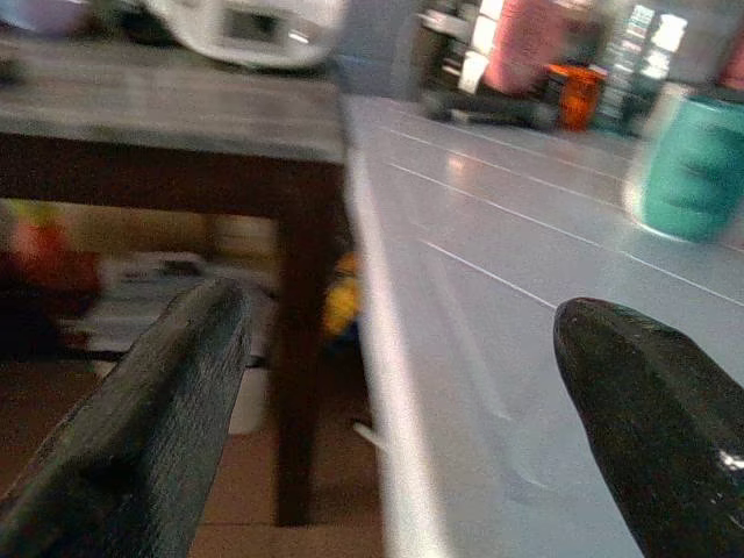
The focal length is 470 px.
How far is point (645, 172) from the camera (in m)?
0.34
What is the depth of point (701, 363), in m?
0.07
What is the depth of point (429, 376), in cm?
18.5
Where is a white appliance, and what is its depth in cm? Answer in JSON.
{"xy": [272, 34], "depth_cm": 70.8}
